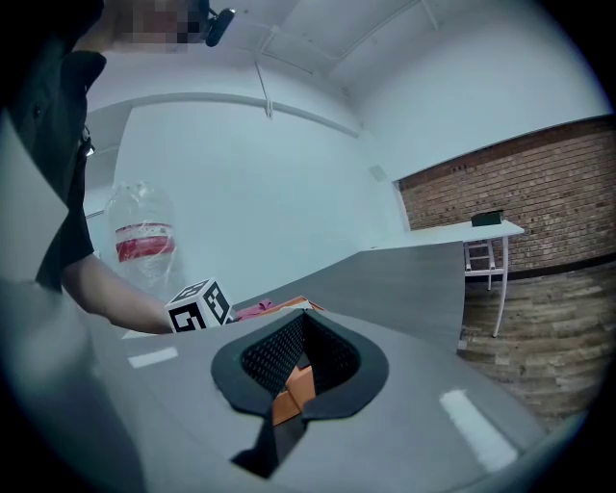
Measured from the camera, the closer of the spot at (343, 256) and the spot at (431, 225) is the spot at (343, 256).
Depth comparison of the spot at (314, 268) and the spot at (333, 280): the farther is the spot at (314, 268).
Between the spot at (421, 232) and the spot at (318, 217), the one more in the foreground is the spot at (318, 217).
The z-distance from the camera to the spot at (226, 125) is 70.2 cm.
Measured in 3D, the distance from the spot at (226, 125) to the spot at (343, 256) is 120.5 cm.
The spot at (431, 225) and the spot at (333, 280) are 141.9 cm apart.
